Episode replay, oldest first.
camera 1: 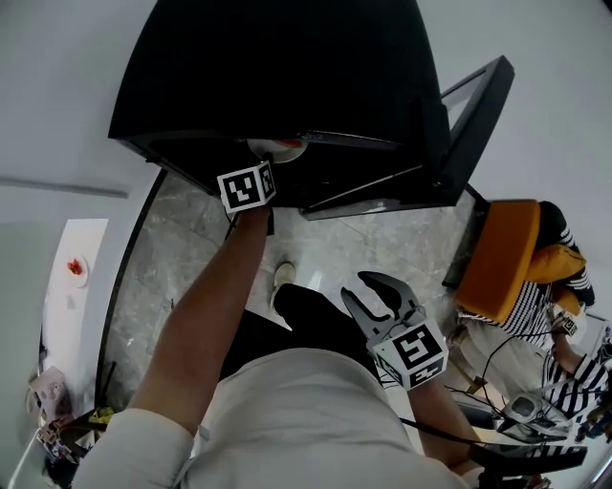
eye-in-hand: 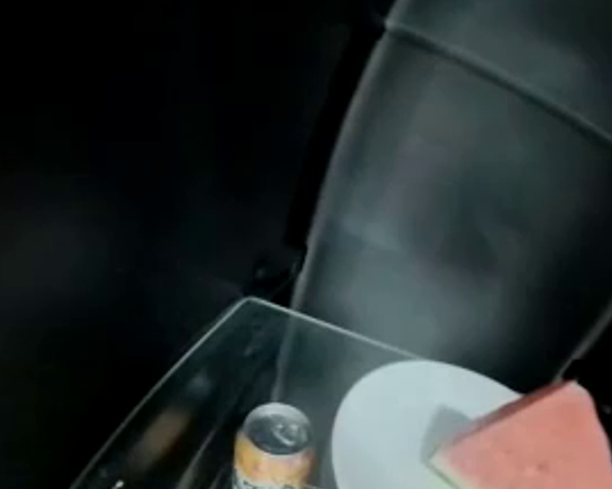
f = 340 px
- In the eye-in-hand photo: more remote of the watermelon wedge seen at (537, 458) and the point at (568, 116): point at (568, 116)
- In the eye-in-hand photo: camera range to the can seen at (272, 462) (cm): 23.3
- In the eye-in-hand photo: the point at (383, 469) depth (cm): 11.7
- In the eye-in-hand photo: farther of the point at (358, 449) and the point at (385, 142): point at (385, 142)
